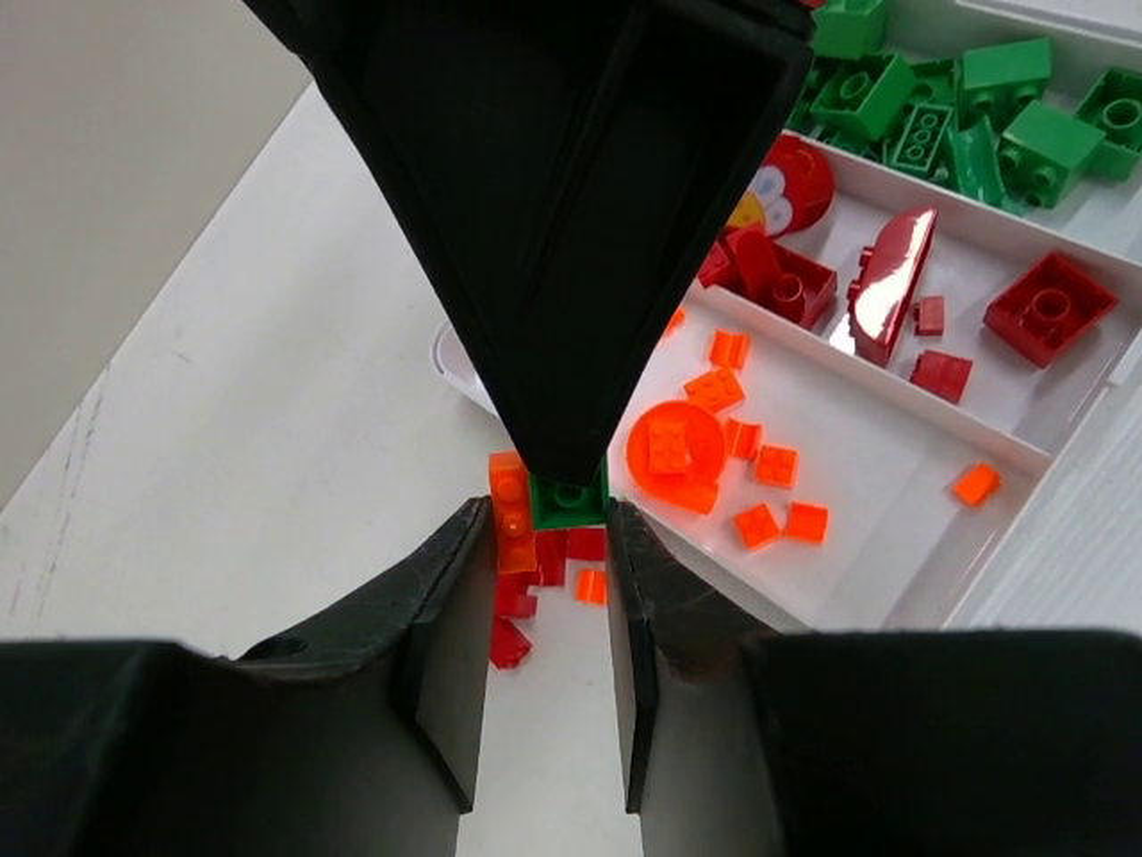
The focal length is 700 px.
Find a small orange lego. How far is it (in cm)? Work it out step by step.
Pixel: (711, 391)
Edge pixels: (693, 402), (736, 380)
Size in pixels = √((736 - 693)² + (402 - 380)²) = 48 px
True size ≈ 2.3 cm
Depth = focal length × true size / size in pixels = 700 × 2.3 / 48 = 33.5 cm
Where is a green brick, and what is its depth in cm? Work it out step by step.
Pixel: (1048, 147)
Edge pixels: (1008, 127), (1080, 177)
Size in pixels = √((1080 - 1008)² + (177 - 127)²) = 88 px
True size ≈ 3.5 cm
Depth = focal length × true size / size in pixels = 700 × 3.5 / 88 = 27.8 cm
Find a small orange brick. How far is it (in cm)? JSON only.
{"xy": [775, 463], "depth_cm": 31.3}
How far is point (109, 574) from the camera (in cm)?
46.7
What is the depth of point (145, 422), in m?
0.49
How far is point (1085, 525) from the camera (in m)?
0.27
